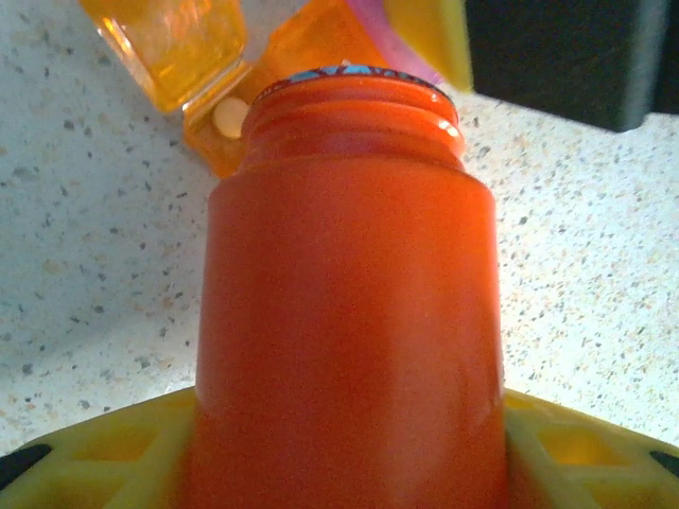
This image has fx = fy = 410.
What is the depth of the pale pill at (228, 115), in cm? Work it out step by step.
Physical size ≈ 1.1 cm
Opposite edges: (223, 135), (234, 98)
Size in pixels = √((234 − 223)² + (135 − 98)²) = 39 px
Depth = focal length × physical size ÷ size in pixels = 410 × 1.1 ÷ 39 = 11.6 cm
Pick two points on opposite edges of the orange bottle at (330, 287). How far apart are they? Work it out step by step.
Physical size ≈ 4.6 cm
Opposite edges: (204, 287), (498, 287)
Size in pixels = 498 − 204 = 294 px
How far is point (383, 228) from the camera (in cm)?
5.4
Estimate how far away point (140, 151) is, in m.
0.117
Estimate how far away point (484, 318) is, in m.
0.061
